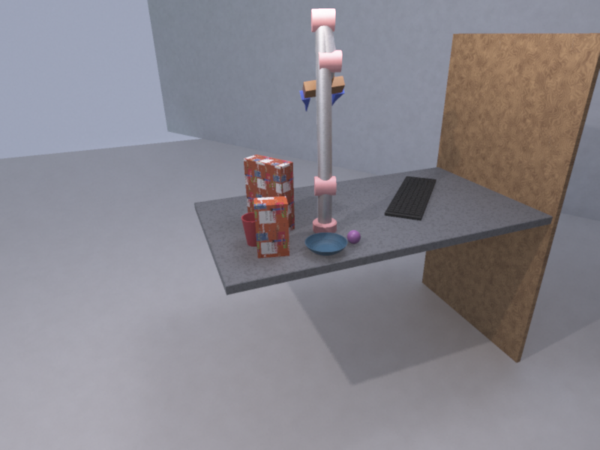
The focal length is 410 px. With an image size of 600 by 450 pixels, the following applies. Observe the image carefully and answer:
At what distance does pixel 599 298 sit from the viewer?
212.3 cm

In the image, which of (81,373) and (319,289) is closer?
(81,373)

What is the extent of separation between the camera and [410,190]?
166.0 centimetres

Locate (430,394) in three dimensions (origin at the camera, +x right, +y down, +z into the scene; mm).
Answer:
(501, 651, 1588)

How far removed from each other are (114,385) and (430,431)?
122.2 cm

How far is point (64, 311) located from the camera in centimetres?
211.0

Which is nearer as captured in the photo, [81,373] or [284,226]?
[284,226]

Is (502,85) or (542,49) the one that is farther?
(502,85)

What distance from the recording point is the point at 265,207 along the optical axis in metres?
1.16

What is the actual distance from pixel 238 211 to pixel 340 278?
0.98 m

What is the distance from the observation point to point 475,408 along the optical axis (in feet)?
5.00

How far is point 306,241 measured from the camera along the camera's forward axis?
4.120 ft

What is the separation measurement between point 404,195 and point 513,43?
65.8 centimetres

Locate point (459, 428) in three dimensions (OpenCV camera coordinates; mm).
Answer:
(560, 716, 1449)

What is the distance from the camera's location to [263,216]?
1.17 m

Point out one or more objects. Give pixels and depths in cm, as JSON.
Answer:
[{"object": "box", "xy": [271, 226], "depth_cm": 118.5}, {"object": "bowl", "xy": [325, 243], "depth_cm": 129.0}, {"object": "keyboard", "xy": [411, 198], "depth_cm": 158.7}]

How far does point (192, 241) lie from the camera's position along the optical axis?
278.6 centimetres

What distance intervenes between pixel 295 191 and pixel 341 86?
50.4cm
